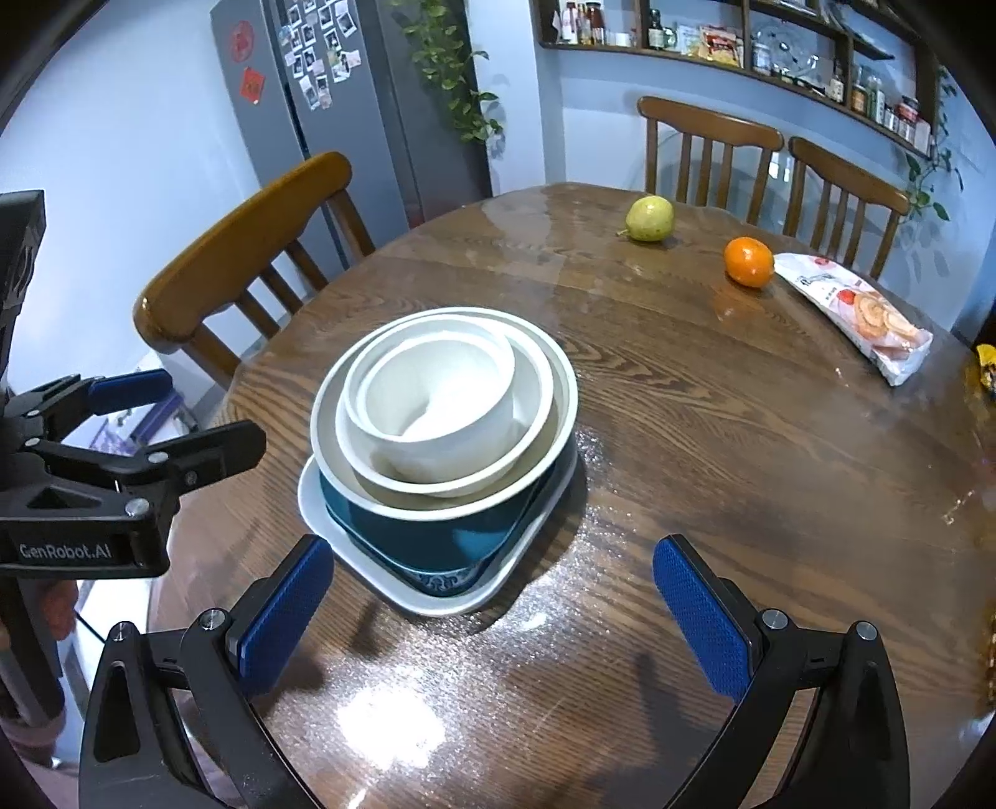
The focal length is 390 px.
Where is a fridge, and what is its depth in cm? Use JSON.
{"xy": [381, 122], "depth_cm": 79.6}
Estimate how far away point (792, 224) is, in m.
0.75
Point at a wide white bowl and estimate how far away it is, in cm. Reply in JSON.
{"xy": [537, 459], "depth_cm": 17.4}
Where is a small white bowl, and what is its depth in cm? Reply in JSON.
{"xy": [434, 406], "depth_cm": 22.1}
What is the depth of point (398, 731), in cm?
15.2
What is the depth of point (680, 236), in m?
0.41
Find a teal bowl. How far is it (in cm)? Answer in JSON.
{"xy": [441, 557], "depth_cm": 18.0}
